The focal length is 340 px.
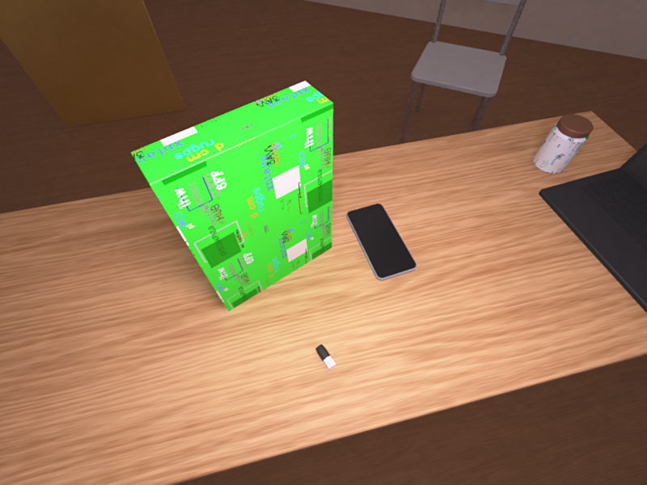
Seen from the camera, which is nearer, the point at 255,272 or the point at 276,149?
the point at 276,149

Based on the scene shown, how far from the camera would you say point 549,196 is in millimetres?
673

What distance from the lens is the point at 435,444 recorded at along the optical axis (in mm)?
1240

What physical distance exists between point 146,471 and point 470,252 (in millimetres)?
593

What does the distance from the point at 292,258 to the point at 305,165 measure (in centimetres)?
18.8

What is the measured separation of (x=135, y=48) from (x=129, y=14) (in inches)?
7.19

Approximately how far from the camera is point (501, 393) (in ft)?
1.588

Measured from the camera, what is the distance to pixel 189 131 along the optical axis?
0.356 m

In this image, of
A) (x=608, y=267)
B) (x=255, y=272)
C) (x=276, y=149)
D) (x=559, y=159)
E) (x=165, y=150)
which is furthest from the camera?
(x=559, y=159)

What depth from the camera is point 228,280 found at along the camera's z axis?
497mm

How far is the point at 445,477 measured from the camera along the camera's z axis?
1185 mm

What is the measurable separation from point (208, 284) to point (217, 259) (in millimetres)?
159

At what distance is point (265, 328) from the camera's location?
0.541 m

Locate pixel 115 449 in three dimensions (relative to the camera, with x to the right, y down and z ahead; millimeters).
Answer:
(-276, 275, 451)

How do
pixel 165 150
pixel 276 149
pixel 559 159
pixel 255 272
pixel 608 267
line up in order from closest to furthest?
pixel 165 150, pixel 276 149, pixel 255 272, pixel 608 267, pixel 559 159

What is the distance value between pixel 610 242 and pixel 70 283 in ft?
3.139

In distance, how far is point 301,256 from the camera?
0.578 metres

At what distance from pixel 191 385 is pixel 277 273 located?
20.9 centimetres

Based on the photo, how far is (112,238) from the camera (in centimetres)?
64.6

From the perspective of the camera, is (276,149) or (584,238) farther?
(584,238)

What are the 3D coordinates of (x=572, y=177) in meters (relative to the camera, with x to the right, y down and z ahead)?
(0.526, -0.137, 0.717)

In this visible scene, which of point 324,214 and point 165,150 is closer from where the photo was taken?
point 165,150

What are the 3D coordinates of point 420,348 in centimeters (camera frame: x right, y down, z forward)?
(14.8, 16.2, 52.0)
